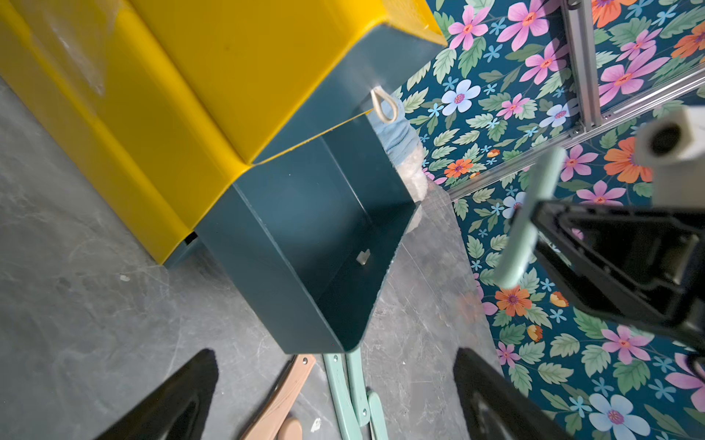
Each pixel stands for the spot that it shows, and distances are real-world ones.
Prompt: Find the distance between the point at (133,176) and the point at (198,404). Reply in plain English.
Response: As the crow flies, the point at (133,176) to the point at (198,404) is 13.1 cm.

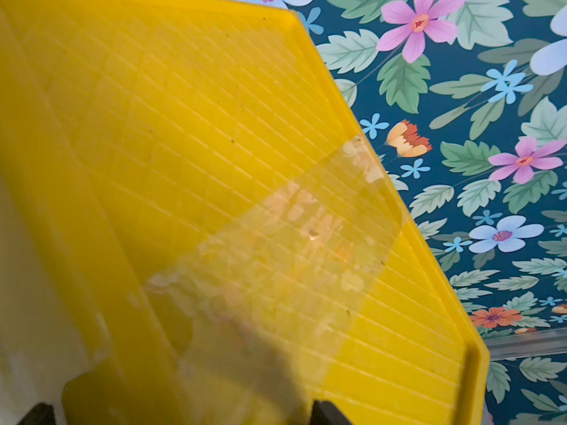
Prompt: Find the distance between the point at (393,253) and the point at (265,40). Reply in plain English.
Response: As the crow flies, the point at (393,253) to the point at (265,40) is 11.0 cm.

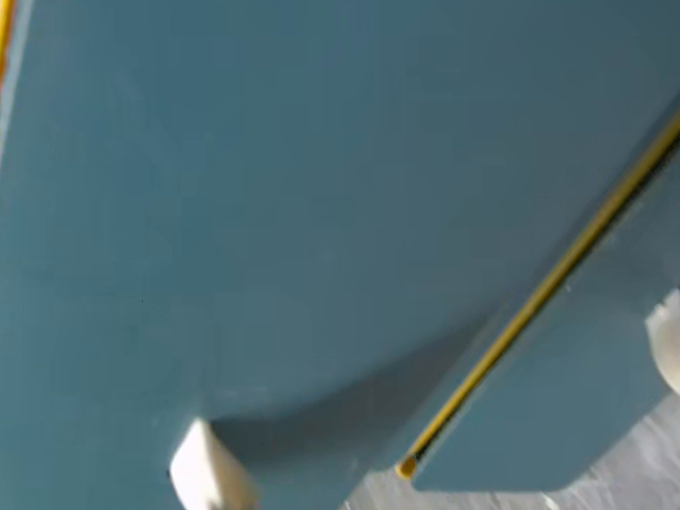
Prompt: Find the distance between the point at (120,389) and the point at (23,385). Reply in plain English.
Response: As the crow flies, the point at (120,389) to the point at (23,385) is 1.4 cm.

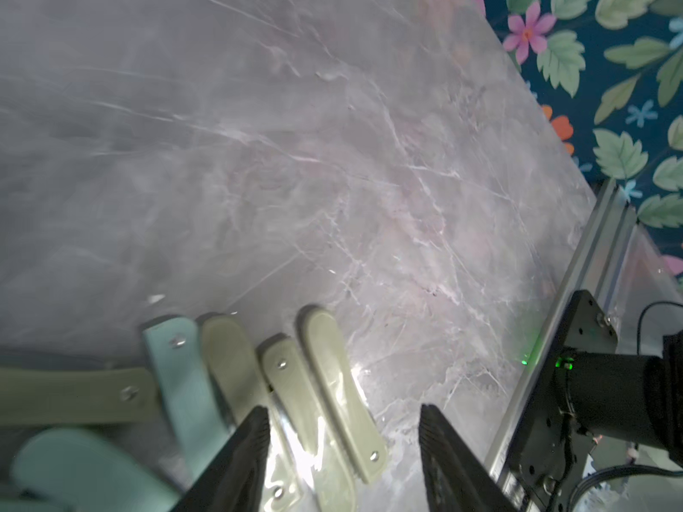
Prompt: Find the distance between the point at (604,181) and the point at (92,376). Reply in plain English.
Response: As the crow flies, the point at (604,181) to the point at (92,376) is 62.1 cm.

